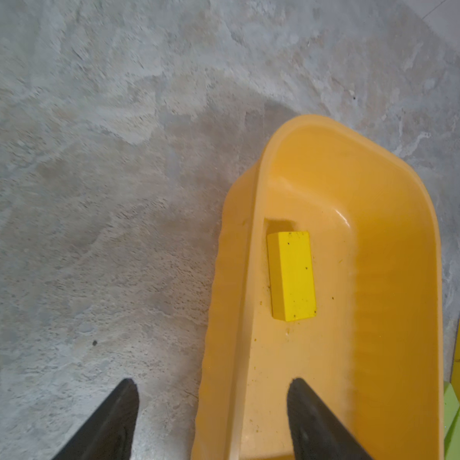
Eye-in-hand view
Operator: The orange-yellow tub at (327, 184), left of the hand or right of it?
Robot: Right.
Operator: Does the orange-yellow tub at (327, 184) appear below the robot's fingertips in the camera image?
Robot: No.
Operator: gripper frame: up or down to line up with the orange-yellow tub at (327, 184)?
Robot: Up.
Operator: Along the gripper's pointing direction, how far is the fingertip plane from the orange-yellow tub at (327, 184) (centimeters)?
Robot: Around 14.5 centimeters.
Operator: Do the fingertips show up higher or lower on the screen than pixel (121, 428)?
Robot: Higher.
